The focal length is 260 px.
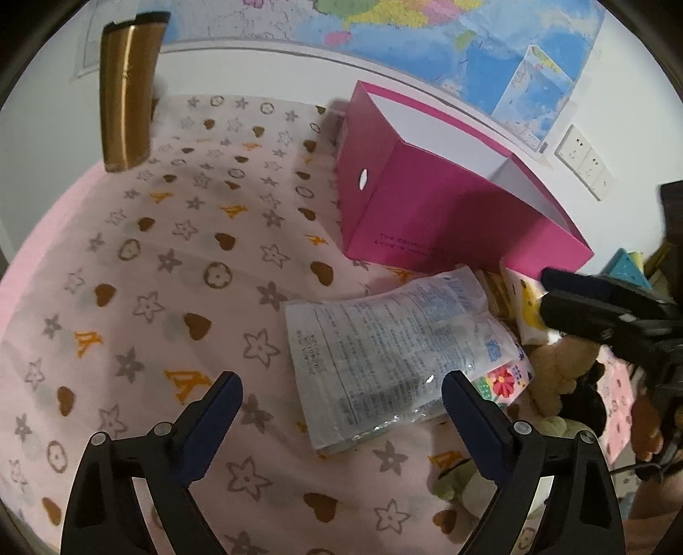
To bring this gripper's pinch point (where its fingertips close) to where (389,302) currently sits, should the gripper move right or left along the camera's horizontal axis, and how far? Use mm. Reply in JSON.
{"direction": "right", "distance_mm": 29}

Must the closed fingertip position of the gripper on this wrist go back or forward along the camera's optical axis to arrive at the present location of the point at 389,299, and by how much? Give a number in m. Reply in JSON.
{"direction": "forward", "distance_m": 0.030}

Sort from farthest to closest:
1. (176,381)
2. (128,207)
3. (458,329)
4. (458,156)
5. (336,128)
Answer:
1. (458,156)
2. (336,128)
3. (128,207)
4. (458,329)
5. (176,381)

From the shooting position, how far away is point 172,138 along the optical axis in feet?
0.851

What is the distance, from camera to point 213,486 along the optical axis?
3.60 inches

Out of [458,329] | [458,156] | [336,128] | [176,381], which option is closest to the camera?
[176,381]

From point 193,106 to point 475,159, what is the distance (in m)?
0.448

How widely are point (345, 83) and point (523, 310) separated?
0.371m

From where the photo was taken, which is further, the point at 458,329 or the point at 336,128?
the point at 336,128

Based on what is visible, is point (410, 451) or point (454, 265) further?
point (454, 265)

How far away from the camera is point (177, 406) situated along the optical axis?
10.8cm

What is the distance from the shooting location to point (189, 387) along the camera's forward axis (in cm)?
11.6

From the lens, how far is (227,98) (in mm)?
268

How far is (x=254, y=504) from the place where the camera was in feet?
0.304

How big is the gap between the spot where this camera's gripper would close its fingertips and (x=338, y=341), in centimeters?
1.6

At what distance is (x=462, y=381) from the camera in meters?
0.095

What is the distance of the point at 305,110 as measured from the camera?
29.9 centimetres

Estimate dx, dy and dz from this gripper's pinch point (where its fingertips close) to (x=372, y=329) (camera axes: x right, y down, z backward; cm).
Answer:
(1.6, -1.9, -1.3)

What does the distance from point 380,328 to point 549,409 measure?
0.182m

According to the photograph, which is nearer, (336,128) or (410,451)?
(410,451)

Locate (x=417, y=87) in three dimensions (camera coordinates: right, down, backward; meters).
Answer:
(0.111, -0.319, -0.287)

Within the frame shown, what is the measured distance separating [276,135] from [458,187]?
26.9cm

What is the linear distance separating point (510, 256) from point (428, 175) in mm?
128

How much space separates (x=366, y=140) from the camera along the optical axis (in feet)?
0.617

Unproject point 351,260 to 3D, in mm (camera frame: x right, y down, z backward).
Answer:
(7, -32, -210)

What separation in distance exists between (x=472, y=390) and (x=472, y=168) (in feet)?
1.360

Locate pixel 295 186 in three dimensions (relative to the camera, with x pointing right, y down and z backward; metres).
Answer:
(-0.049, -0.118, -0.252)
